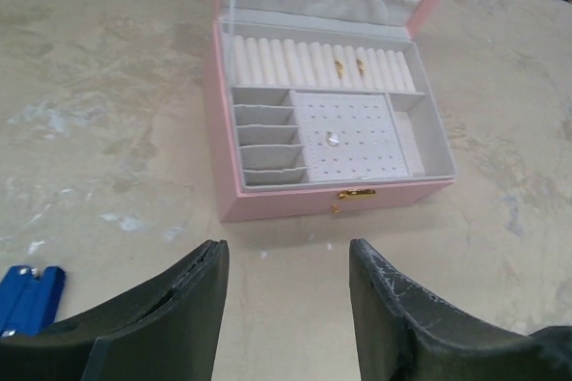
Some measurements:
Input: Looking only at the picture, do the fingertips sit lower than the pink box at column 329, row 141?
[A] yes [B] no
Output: [A] yes
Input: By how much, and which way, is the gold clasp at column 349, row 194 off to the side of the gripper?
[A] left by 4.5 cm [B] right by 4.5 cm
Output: [B] right by 4.5 cm
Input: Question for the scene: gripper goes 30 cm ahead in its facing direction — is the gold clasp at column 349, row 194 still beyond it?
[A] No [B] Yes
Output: [A] No
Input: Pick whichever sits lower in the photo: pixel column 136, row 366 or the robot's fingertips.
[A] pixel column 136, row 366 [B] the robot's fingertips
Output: [A] pixel column 136, row 366
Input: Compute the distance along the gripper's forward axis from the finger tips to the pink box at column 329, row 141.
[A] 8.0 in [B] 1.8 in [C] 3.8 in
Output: [A] 8.0 in
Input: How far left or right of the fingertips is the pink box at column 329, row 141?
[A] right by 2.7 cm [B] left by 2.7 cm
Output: [A] right by 2.7 cm
